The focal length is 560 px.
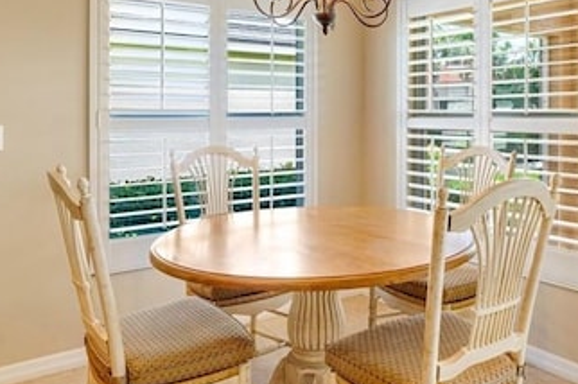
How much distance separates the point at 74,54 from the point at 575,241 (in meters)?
2.62

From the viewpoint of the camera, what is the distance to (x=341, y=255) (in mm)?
1854

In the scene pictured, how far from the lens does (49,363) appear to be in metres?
3.08

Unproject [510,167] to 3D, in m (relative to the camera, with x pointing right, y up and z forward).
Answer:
(1.02, 0.11, 2.48)

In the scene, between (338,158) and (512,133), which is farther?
(338,158)

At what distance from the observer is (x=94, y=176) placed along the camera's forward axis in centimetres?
306

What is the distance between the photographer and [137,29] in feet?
10.0

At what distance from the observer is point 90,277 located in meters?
1.97

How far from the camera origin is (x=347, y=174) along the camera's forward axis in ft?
12.7

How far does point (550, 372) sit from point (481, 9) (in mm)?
1899

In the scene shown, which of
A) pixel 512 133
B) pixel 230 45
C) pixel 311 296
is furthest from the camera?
pixel 230 45

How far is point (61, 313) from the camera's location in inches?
122

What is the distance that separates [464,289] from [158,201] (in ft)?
5.59

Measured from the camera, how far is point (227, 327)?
1977mm

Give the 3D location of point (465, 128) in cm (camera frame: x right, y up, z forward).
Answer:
(101, 36, 309)

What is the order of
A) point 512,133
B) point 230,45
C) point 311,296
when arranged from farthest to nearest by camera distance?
point 230,45, point 512,133, point 311,296

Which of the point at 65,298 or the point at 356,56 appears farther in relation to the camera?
the point at 356,56

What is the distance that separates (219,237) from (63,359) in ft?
4.67

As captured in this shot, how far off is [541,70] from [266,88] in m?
1.64

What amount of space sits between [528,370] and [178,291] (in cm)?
193

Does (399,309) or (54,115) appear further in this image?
(54,115)

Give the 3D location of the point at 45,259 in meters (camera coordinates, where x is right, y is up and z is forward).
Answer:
(-1.17, -0.31, 3.02)

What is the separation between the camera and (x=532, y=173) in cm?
270
